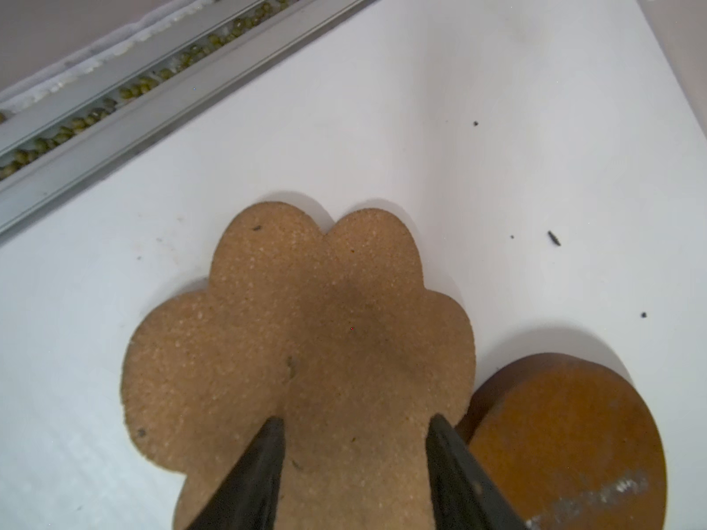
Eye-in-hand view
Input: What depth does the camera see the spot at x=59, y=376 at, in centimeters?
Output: ~9.0 cm.
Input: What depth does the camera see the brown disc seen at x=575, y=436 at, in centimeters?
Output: ~12.5 cm.
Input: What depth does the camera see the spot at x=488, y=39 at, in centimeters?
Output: ~12.7 cm.
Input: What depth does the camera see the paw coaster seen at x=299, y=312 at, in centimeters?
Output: ~9.7 cm.
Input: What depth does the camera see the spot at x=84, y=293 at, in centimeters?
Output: ~9.2 cm.
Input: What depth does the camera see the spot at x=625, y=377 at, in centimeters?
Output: ~14.5 cm.
